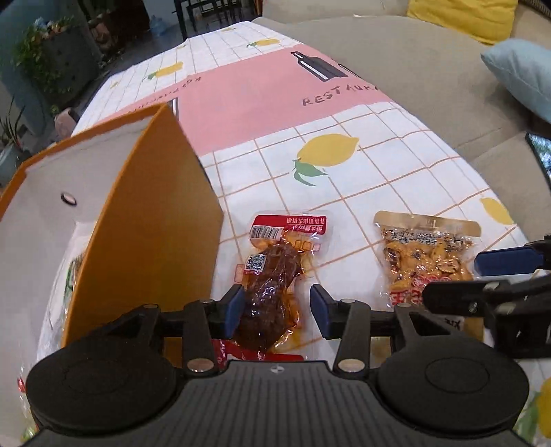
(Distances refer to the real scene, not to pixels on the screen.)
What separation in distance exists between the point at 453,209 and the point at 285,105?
0.776 feet

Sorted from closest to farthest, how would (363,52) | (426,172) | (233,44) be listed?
(426,172)
(363,52)
(233,44)

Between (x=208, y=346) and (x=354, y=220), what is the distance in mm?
162

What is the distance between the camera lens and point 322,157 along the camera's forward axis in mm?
246

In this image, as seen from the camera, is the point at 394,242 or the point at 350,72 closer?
the point at 394,242

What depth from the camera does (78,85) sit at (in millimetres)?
1919

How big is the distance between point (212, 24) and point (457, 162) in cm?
369.0

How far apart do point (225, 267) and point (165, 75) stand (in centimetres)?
52.7

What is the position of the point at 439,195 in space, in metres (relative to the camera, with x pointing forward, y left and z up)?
(0.199, -0.150, 0.030)

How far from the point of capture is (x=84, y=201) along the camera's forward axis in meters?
0.219

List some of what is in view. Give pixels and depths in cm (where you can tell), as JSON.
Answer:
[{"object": "pale blue cushion", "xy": [523, 72]}, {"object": "phone", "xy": [541, 151]}, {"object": "orange box", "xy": [152, 220], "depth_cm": 12.0}]

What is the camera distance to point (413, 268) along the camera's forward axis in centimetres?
16.2

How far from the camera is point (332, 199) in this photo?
0.217 meters

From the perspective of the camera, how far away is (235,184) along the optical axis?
246mm

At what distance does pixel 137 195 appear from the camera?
10.9cm

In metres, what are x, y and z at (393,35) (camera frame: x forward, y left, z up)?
(0.449, -0.290, 0.475)

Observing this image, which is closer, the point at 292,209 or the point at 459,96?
the point at 292,209

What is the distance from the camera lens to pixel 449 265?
0.155 metres
